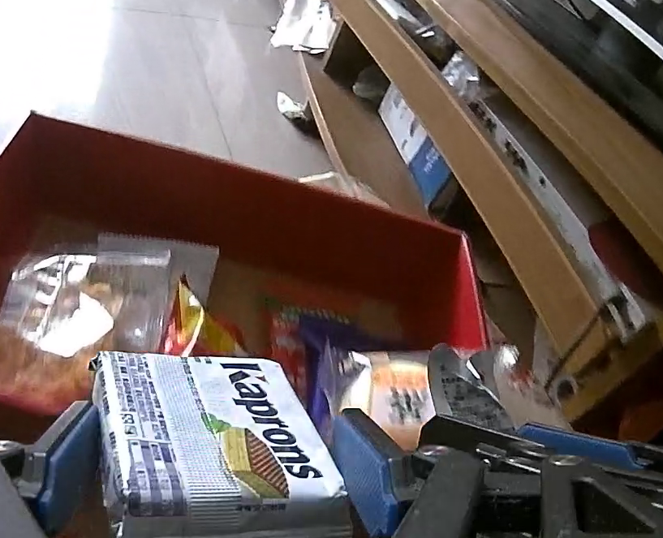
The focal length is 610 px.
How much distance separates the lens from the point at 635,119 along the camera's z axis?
0.60 metres

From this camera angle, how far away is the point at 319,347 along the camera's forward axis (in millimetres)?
328

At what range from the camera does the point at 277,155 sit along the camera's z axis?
98.3 centimetres

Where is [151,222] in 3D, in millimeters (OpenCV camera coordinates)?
(-109, -28, 355)

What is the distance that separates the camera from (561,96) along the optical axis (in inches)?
21.73

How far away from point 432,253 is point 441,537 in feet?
1.02

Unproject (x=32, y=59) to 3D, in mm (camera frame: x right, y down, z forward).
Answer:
(-521, -383, 941)

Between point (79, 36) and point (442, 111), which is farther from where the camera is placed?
point (79, 36)

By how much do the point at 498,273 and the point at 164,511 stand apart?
27.26 inches

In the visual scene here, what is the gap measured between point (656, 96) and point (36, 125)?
76.4 centimetres

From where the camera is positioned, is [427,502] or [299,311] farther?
[299,311]

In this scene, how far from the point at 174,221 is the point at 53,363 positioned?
145 mm

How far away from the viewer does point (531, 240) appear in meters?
0.52

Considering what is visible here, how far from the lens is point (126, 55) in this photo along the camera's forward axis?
1.05m

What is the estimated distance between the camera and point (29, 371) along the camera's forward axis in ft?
0.74

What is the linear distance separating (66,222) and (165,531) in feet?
0.91

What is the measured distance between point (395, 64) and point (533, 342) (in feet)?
1.23

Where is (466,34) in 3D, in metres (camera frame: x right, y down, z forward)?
(0.144, -0.235, 0.575)

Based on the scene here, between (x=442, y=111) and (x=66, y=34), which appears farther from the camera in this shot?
(x=66, y=34)

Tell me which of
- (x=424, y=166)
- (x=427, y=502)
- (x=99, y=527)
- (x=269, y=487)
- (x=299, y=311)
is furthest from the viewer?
(x=424, y=166)

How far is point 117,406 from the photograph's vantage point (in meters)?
0.13

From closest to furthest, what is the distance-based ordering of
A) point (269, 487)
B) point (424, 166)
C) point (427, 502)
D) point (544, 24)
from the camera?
point (427, 502) → point (269, 487) → point (544, 24) → point (424, 166)

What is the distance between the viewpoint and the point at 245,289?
0.37 m
